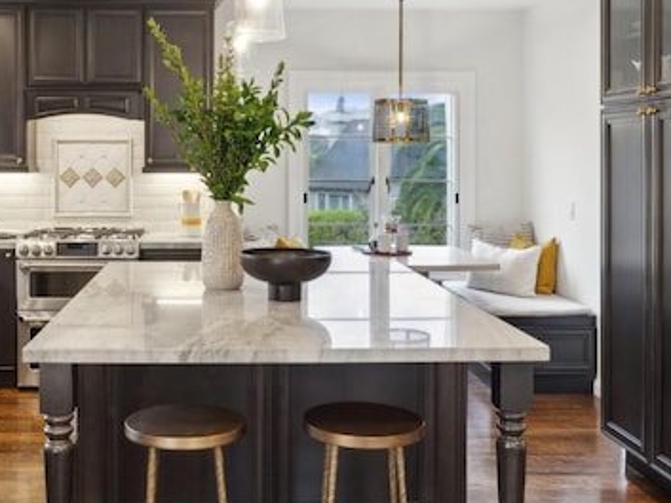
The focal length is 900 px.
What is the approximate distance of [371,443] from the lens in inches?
104

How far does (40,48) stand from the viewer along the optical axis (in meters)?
6.05

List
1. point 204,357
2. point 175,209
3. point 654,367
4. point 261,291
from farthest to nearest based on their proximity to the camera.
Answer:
point 175,209
point 654,367
point 261,291
point 204,357

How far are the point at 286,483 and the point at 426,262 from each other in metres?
2.67

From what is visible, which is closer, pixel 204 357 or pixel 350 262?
pixel 204 357

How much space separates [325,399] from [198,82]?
4.07 feet

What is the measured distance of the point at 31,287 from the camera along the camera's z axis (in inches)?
228

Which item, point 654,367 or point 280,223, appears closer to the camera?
point 654,367

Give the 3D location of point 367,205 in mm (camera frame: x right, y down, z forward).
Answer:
(251, -366, 7271)

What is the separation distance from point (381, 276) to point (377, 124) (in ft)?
8.81

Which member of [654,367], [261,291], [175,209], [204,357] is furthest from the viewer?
[175,209]

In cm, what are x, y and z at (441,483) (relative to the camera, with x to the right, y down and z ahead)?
(38, 85, 342)

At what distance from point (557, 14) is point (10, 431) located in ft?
15.3

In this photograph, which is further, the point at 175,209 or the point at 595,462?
the point at 175,209

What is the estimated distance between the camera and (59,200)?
6468 millimetres

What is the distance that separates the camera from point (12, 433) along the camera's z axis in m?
4.88

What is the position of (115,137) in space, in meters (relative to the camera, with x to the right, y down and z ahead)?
(-1.62, -0.84, 6.46)

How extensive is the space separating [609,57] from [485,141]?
2793 millimetres

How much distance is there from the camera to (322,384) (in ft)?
11.0

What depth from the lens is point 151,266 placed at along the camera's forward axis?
14.3 feet

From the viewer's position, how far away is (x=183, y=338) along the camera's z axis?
256 cm

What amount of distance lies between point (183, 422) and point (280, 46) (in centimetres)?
473

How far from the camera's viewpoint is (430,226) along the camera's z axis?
24.0 ft
